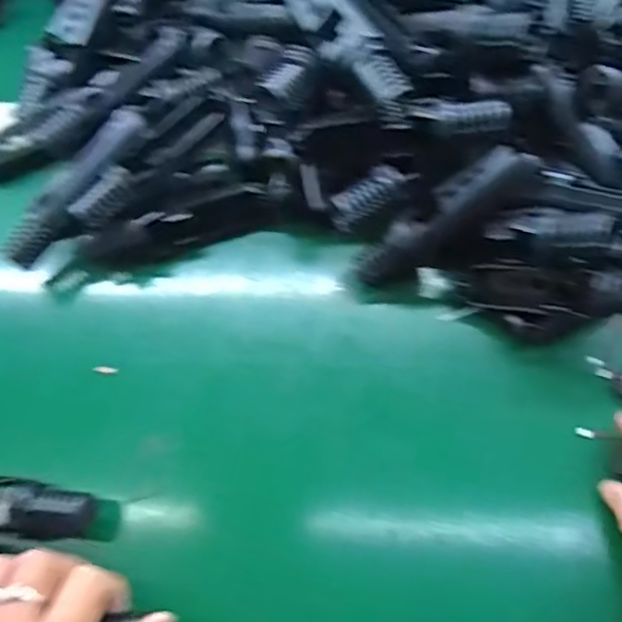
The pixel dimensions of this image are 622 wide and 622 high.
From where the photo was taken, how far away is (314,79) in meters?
0.37

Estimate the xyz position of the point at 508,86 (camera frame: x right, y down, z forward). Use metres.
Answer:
(0.116, -0.132, 0.366)

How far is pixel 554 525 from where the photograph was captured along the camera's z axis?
0.36 meters

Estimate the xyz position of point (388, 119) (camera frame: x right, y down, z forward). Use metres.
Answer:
(0.044, -0.107, 0.353)

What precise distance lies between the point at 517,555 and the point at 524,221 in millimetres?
199

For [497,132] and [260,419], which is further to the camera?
[260,419]

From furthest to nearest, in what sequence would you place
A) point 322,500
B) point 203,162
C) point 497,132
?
point 203,162 > point 322,500 > point 497,132

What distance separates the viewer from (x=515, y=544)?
0.37 m

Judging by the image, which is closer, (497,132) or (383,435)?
(497,132)

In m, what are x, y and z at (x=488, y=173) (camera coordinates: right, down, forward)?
(0.101, -0.077, 0.350)

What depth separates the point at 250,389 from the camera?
39.4cm

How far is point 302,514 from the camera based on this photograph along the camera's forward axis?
14.88 inches

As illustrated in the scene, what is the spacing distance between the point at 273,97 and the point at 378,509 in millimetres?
252

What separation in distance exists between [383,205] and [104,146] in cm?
18.0

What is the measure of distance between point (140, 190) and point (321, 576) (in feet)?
0.86

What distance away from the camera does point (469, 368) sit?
0.39m

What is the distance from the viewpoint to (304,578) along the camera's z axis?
371mm

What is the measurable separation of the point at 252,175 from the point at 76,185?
0.11 m

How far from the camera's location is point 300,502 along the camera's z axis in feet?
1.25

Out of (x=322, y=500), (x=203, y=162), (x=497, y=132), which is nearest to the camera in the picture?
(x=497, y=132)

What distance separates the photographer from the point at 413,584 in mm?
373

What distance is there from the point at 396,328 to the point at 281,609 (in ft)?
0.60
